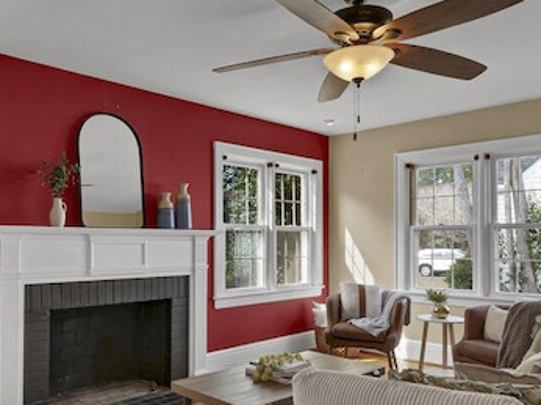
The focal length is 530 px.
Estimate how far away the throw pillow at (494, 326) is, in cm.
430.5
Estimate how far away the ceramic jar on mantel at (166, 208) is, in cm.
448.4
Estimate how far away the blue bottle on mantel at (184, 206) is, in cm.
462.5
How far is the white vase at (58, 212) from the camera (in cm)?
379.1
